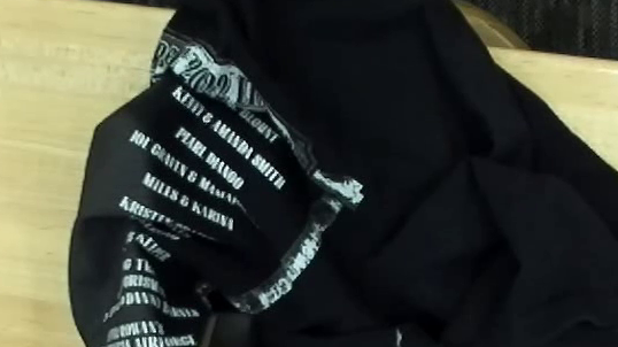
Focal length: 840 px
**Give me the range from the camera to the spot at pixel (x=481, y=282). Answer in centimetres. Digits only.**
42.8

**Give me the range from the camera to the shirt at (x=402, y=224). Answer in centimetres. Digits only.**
43.7

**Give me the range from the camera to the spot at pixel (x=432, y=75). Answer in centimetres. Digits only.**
43.4

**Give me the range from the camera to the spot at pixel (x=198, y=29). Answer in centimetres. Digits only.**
42.0

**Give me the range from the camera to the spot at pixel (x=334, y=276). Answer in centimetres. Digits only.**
44.2

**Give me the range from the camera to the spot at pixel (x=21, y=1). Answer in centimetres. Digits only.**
51.8

